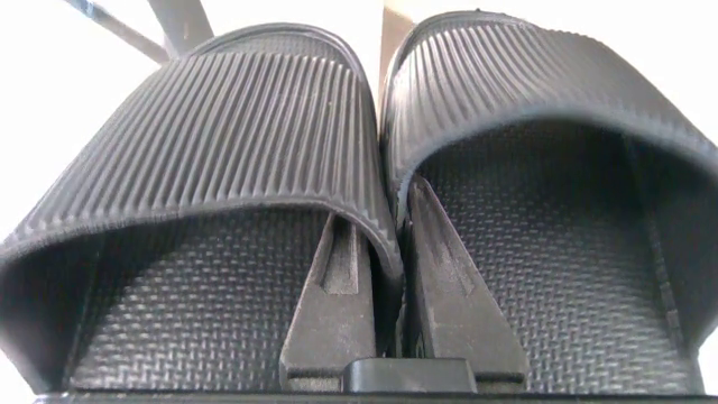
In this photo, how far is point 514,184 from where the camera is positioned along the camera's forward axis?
0.125 meters

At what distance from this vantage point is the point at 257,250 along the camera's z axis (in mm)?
105
